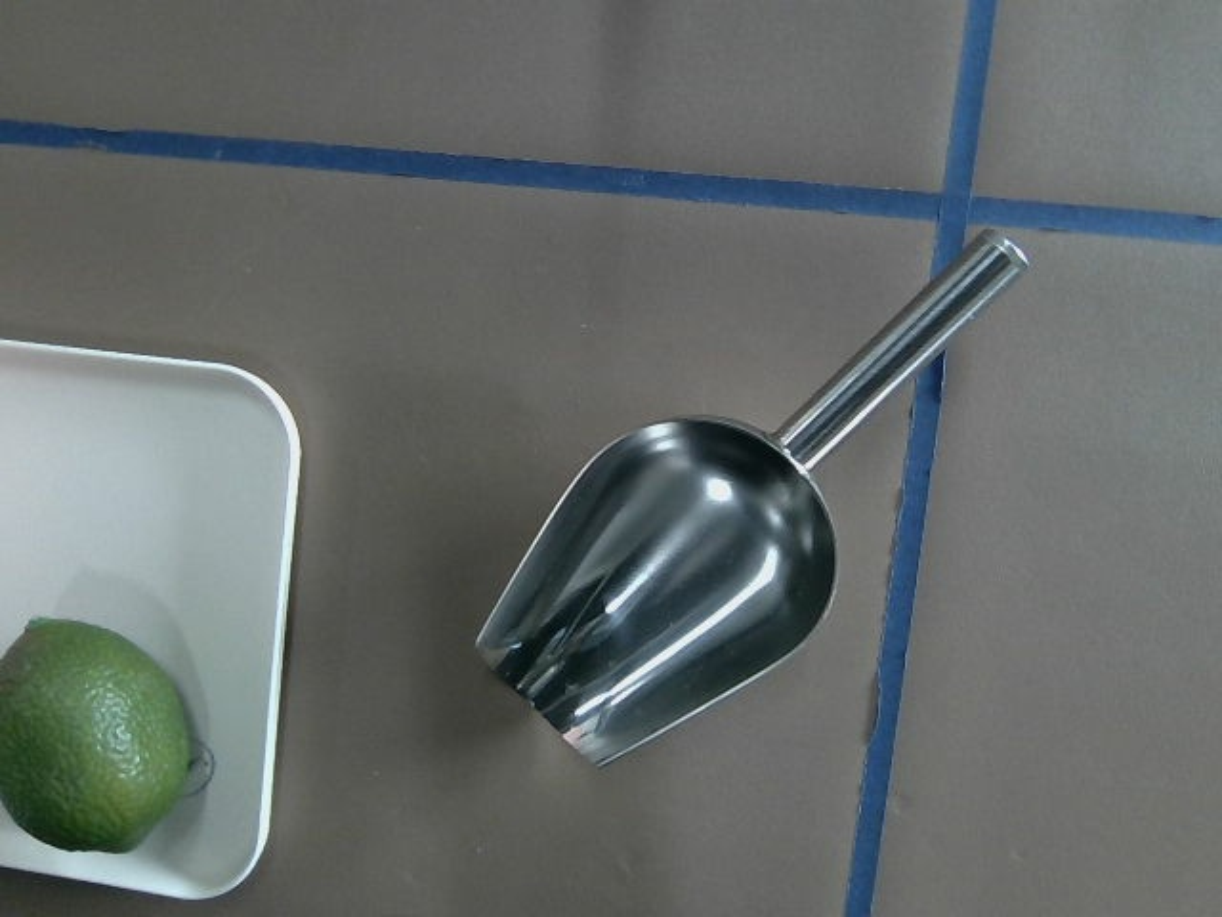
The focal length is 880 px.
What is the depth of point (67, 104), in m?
0.360
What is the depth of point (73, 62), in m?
0.358
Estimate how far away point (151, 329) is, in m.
0.363
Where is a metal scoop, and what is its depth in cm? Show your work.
Position in the image: (676, 574)
Opposite edges: (538, 709), (1007, 240)
Span in the image = √((1007 − 538)² + (709 − 240)²) = 663 px
Actual span ≈ 23.4 cm
Depth = focal length × actual span / span in the image = 880 × 23.4 / 663 = 31.1 cm
